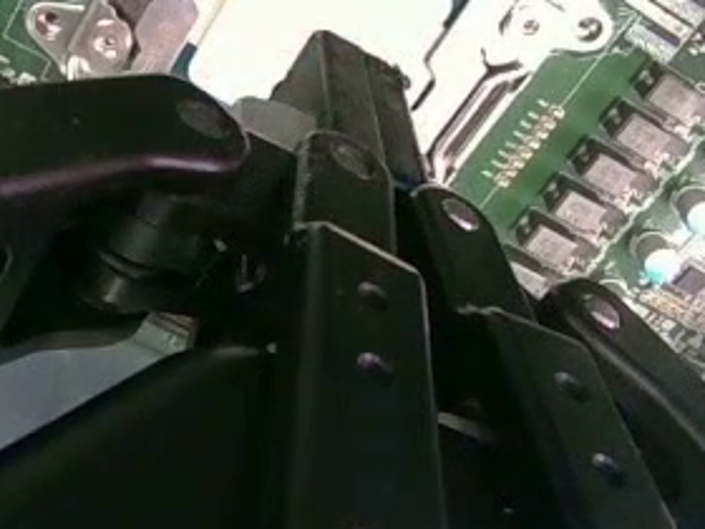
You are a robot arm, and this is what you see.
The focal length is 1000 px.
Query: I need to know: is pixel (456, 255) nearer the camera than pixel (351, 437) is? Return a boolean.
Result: false
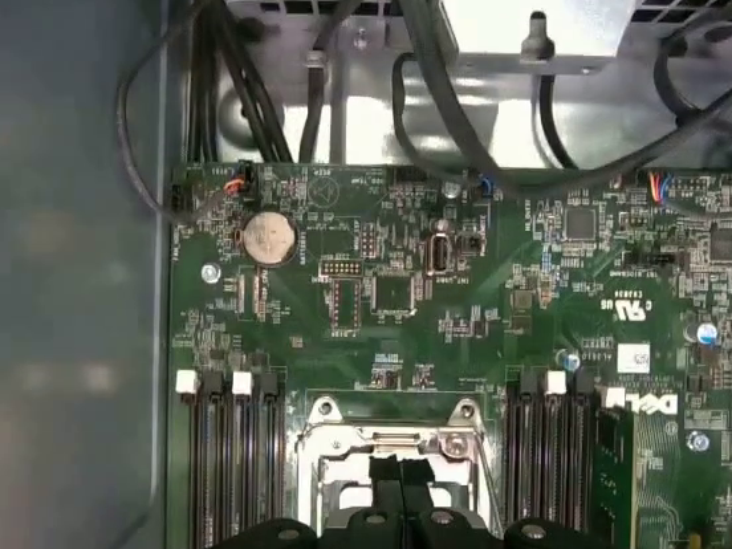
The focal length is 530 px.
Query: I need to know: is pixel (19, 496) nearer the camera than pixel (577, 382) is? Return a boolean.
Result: true
